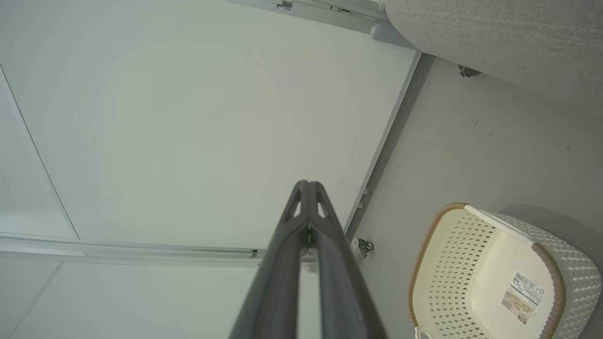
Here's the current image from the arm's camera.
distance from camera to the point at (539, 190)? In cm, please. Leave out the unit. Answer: 42.7
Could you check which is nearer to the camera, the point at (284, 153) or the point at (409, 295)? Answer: point at (409, 295)
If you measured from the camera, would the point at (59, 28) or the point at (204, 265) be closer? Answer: point at (59, 28)
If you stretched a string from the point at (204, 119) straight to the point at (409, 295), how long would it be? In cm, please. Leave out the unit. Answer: 78.2
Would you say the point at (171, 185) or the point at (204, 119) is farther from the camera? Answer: point at (171, 185)
